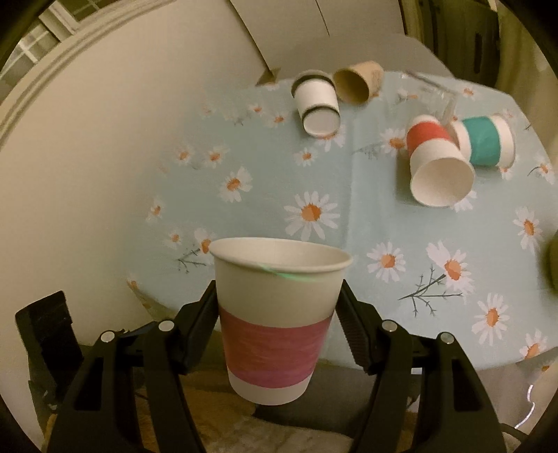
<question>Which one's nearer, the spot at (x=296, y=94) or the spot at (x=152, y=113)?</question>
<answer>the spot at (x=296, y=94)</answer>
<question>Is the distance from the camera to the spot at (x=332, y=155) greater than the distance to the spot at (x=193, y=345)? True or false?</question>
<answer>true</answer>
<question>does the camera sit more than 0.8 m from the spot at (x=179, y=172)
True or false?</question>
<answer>false</answer>
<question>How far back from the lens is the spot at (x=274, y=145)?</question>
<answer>0.318 m</answer>
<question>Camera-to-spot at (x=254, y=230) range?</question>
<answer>0.267 m</answer>
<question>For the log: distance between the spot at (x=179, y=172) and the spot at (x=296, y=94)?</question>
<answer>0.274 m</answer>
